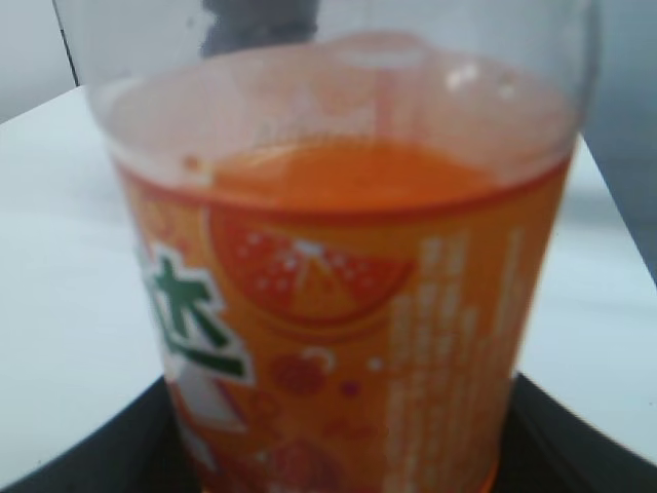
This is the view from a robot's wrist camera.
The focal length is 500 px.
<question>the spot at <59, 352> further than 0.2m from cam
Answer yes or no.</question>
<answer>Yes.</answer>
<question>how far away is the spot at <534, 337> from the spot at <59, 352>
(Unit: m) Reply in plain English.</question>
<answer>Straight-line distance, the spot at <59, 352> to the spot at <534, 337>: 0.238m.</answer>
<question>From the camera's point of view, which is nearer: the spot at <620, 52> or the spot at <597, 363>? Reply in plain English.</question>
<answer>Of the spot at <620, 52> and the spot at <597, 363>, the camera is closer to the spot at <597, 363>.</answer>
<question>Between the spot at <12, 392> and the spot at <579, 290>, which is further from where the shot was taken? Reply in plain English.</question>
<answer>Comparing the spot at <12, 392> and the spot at <579, 290>, the more distant object is the spot at <579, 290>.</answer>
